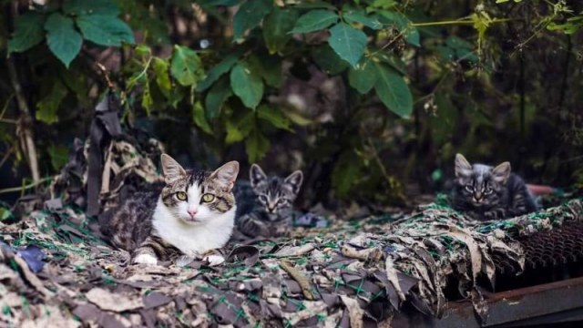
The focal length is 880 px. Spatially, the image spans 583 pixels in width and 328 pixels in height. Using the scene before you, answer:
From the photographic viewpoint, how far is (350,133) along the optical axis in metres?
5.94

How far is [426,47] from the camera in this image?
5.65 m

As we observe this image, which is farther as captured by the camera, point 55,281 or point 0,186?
point 0,186

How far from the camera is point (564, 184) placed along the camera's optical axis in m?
5.95

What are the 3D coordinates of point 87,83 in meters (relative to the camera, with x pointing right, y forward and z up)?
(-1.28, 5.53, 0.51)

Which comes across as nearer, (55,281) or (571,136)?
(55,281)

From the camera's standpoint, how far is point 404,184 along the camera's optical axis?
22.1ft

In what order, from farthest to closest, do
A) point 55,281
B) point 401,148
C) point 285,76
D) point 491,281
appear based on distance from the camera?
point 401,148 → point 285,76 → point 491,281 → point 55,281

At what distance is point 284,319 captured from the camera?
126 inches

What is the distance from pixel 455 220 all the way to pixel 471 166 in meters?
0.81

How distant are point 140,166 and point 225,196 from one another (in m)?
0.93

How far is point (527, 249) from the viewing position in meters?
3.97

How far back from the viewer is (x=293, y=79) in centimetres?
686

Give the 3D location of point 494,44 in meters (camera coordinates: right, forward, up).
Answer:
(1.19, 5.16, 0.70)

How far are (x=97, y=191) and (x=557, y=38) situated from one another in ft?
9.73

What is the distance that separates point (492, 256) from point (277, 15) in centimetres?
188

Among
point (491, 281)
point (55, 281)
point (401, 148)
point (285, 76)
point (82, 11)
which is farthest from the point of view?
point (401, 148)

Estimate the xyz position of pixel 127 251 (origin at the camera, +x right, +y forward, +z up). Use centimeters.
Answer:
(-77, 414, -41)

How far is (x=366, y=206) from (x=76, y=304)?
330 centimetres

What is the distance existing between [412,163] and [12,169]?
300cm

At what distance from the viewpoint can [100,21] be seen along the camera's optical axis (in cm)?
470

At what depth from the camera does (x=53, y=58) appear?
17.0ft

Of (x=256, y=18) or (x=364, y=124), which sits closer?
(x=256, y=18)
